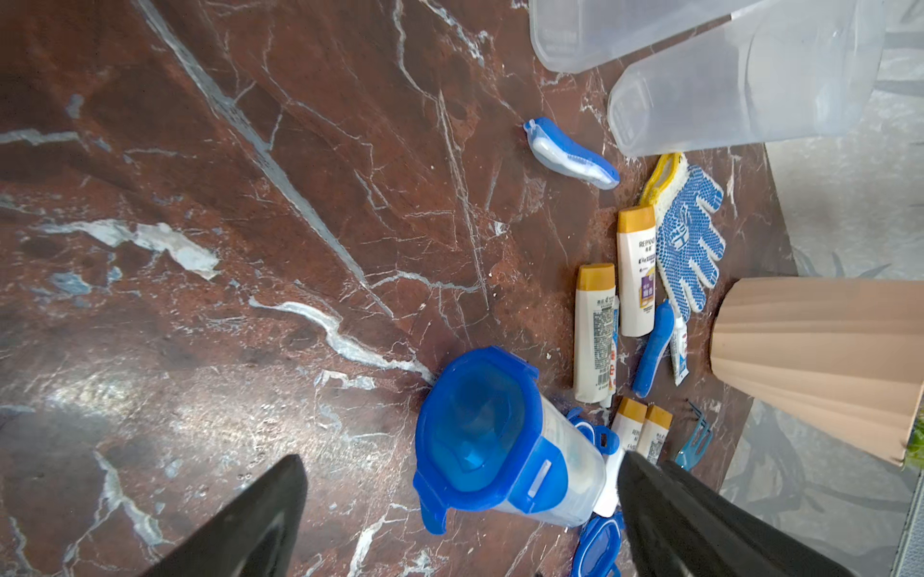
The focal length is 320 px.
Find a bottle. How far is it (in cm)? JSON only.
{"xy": [595, 297], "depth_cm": 27.9}
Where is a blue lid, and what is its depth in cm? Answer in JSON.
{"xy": [489, 461], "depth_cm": 17.4}
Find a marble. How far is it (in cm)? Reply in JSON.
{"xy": [287, 217], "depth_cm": 16.6}
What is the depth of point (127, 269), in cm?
13.8
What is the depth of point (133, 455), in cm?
14.9
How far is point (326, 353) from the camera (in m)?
0.188
